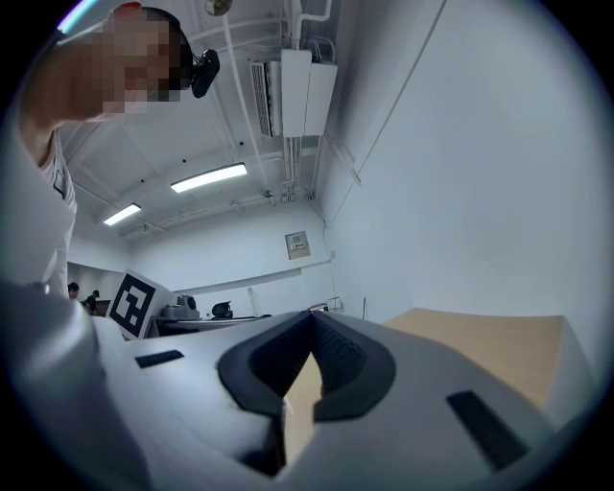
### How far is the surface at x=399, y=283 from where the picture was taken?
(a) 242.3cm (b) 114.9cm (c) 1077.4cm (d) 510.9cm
(b) 114.9cm

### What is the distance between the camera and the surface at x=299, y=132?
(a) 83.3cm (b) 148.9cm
(b) 148.9cm

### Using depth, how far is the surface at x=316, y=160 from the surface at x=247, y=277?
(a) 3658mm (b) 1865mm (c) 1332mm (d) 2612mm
(d) 2612mm

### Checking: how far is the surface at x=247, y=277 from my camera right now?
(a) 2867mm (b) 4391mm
(a) 2867mm

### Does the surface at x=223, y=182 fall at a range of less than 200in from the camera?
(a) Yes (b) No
(a) Yes

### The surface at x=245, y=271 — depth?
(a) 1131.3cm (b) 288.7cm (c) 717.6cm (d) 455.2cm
(b) 288.7cm

